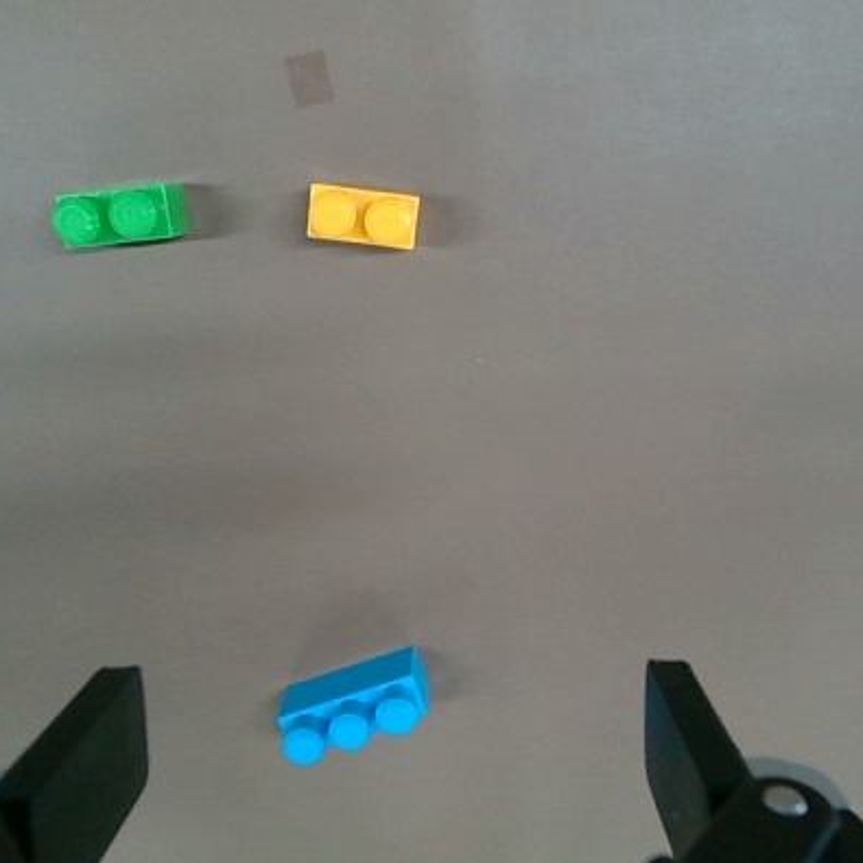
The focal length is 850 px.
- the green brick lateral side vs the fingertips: left
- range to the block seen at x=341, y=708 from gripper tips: 42.2 centimeters
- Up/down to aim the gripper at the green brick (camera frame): up
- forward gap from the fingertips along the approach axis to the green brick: 31.6 centimeters
